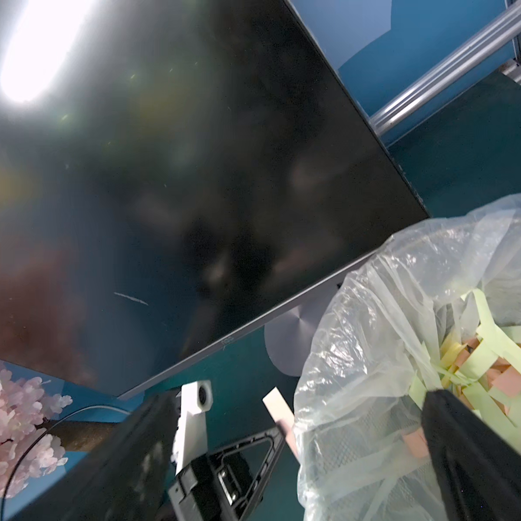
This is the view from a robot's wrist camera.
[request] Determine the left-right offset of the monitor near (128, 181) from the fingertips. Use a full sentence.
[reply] The left-right offset of the monitor near (128, 181) with respect to the end effector is 14.1 cm left.
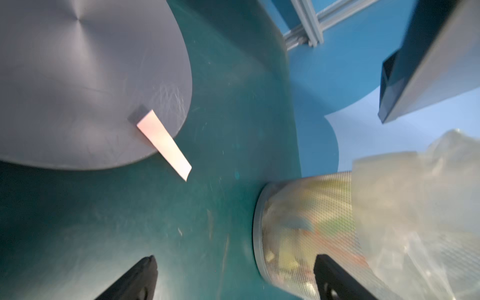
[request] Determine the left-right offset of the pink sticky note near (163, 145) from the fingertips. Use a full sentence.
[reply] The left-right offset of the pink sticky note near (163, 145) with respect to the end effector is 7.0 cm left.
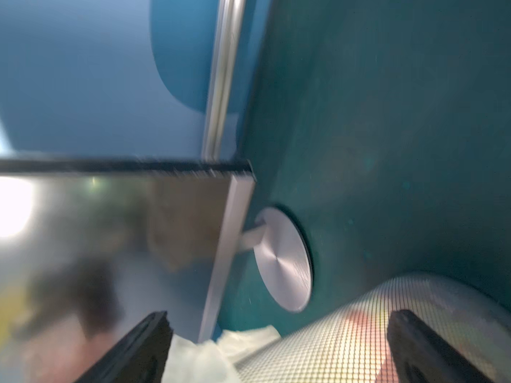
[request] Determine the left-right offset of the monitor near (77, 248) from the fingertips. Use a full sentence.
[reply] The left-right offset of the monitor near (77, 248) with respect to the end effector is 13.6 cm left.
